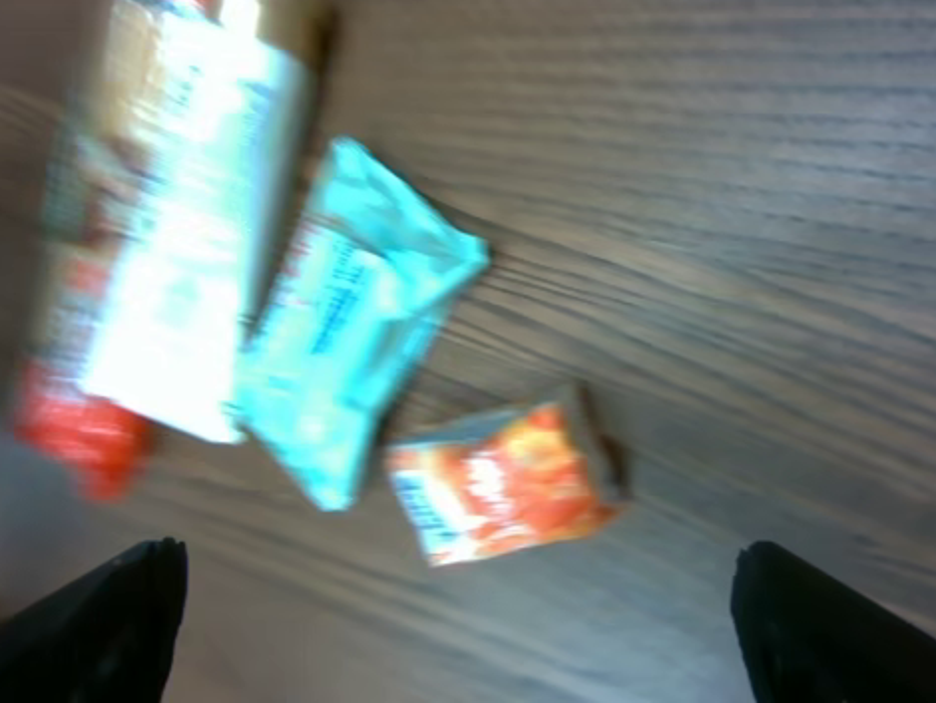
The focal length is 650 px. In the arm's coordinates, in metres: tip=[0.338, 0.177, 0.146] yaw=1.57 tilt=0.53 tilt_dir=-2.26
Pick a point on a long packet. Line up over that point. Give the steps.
Long packet: pixel (383, 263)
Spot straight below the gripper: (633, 400)
Offset right in the picture: about -0.088 m
Offset up in the picture: about 0.049 m
Picture right, in the arm's axes = (cos(yaw), sin(yaw)) = (cos(1.57), sin(1.57)) = (0.001, 1.000)
Picture up, in the arm's axes = (-sin(yaw), cos(yaw)) = (-1.000, 0.001)
Move = offset right * picture right + offset up * picture up = -0.088 * (0.001, 1.000) + 0.049 * (-1.000, 0.001) = (-0.049, -0.088) m
Goal = tip + move = (0.338, 0.177) + (-0.049, -0.088) = (0.289, 0.089) m
Length of the move = sqrt((-0.049)^2 + (-0.088)^2) = 0.101 m
Lined up to begin with (within 0.02 m)? 0.101 >= 0.02, so no
